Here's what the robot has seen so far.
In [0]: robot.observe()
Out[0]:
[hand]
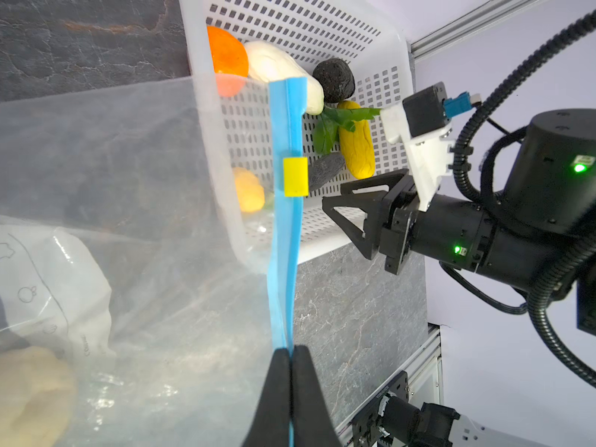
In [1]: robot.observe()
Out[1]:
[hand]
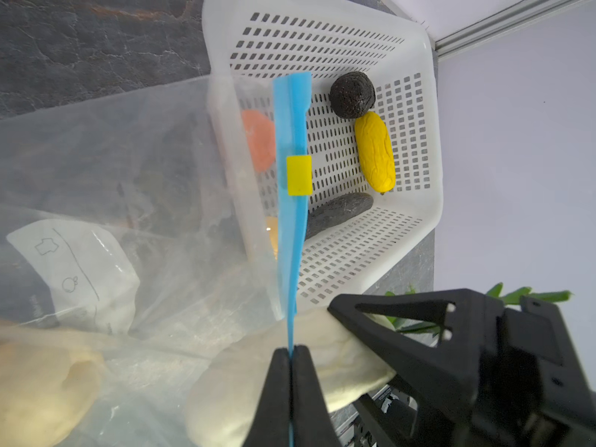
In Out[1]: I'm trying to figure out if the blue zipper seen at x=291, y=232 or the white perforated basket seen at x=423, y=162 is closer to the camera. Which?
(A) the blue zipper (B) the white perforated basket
(A) the blue zipper
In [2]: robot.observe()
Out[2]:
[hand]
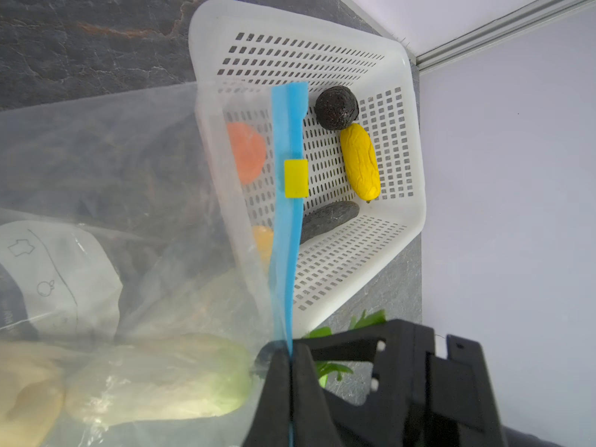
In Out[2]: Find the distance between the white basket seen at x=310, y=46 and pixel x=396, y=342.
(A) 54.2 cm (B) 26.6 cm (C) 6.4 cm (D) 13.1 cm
(B) 26.6 cm
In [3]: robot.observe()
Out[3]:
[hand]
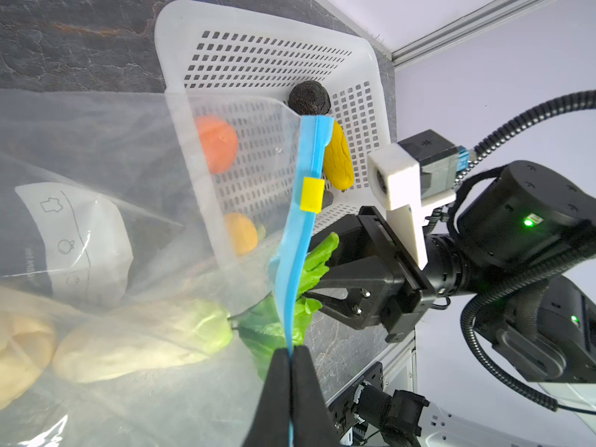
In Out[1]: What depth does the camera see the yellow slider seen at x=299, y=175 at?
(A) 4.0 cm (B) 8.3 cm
(B) 8.3 cm
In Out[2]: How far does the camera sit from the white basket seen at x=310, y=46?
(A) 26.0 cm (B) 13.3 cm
(A) 26.0 cm
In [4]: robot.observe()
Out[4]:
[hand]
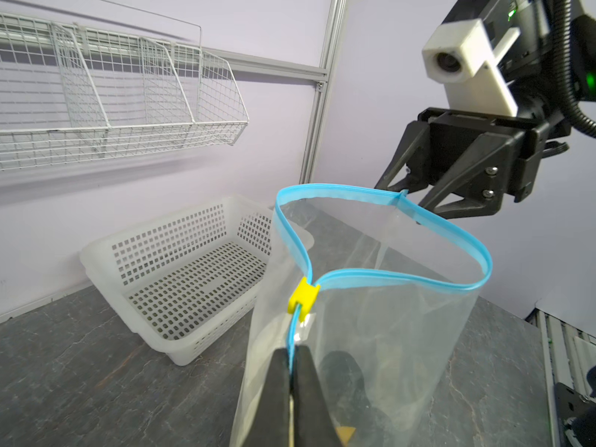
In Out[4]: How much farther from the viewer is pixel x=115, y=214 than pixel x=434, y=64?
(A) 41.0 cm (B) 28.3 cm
(B) 28.3 cm
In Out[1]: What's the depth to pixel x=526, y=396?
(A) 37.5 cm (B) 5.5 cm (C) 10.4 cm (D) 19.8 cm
(C) 10.4 cm
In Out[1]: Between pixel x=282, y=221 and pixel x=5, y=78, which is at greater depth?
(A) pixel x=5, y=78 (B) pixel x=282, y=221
(A) pixel x=5, y=78
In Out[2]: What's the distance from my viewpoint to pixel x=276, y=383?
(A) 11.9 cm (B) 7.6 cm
(B) 7.6 cm
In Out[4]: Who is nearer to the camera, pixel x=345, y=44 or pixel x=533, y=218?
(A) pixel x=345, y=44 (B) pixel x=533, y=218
(B) pixel x=533, y=218
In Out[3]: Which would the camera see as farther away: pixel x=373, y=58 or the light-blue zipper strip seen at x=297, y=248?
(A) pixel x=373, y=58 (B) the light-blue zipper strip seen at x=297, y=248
(A) pixel x=373, y=58
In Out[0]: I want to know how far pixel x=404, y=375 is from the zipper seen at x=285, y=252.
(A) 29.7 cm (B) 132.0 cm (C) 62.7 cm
(C) 62.7 cm
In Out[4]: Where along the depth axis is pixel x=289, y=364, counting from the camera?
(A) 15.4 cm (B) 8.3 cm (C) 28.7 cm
(B) 8.3 cm
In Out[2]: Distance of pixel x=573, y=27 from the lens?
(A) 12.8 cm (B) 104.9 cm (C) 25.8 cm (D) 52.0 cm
(D) 52.0 cm
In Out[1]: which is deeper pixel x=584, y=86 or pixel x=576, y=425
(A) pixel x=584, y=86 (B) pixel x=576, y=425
(A) pixel x=584, y=86
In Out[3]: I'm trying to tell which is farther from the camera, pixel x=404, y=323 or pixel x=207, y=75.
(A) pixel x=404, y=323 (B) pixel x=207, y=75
(B) pixel x=207, y=75
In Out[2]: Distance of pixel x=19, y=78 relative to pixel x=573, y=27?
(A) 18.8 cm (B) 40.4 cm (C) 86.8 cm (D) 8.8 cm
(C) 86.8 cm
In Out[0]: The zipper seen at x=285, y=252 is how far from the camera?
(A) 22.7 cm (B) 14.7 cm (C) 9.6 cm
(C) 9.6 cm
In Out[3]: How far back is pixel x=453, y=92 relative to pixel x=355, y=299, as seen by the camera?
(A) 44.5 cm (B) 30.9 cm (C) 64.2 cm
(A) 44.5 cm
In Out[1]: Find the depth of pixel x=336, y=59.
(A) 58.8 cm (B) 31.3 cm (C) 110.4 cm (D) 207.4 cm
(B) 31.3 cm
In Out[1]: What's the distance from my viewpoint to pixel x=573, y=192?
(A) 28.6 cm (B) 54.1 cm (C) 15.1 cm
(B) 54.1 cm
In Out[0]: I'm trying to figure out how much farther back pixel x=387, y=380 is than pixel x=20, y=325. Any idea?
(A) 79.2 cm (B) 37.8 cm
(B) 37.8 cm
